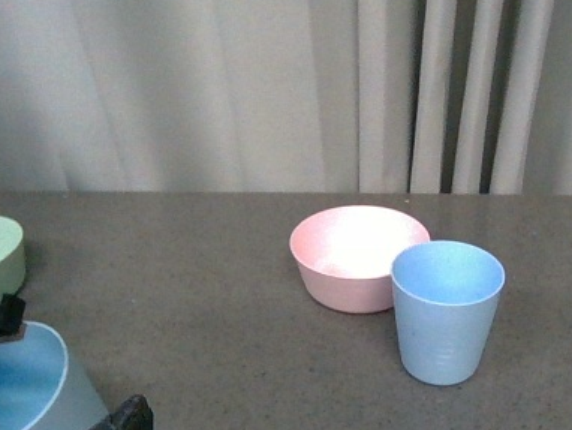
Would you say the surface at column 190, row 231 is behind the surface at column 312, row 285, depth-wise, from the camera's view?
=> Yes
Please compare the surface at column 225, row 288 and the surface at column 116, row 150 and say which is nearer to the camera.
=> The surface at column 225, row 288
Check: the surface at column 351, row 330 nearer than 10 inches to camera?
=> No
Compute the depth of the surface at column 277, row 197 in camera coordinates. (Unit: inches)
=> Approx. 26.9 inches
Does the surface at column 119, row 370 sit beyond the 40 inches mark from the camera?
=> No
